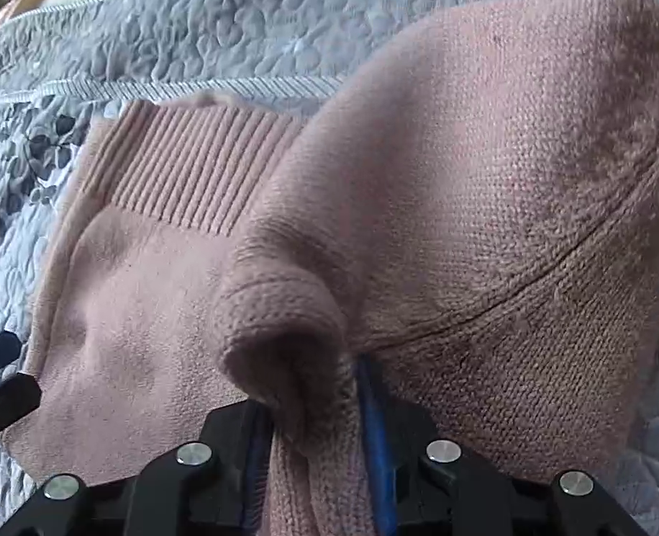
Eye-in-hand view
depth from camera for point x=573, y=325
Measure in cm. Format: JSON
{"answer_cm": 11.0}
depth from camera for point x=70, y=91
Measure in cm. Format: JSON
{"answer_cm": 32.9}
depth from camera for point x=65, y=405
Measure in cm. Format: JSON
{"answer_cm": 22.8}
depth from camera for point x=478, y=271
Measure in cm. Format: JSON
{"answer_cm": 11.6}
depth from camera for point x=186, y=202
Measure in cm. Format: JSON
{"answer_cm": 23.6}
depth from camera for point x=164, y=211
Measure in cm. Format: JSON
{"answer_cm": 24.4}
